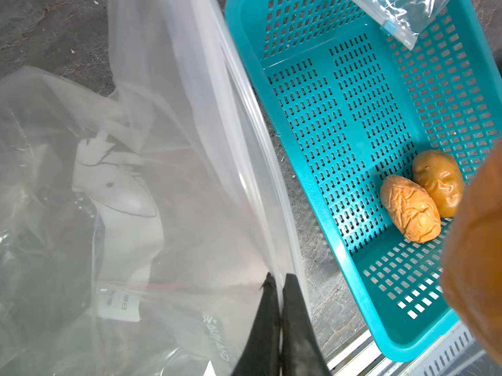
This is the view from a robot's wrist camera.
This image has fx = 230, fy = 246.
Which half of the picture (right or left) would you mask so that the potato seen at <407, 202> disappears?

right

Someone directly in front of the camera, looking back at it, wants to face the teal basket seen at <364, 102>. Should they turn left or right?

left

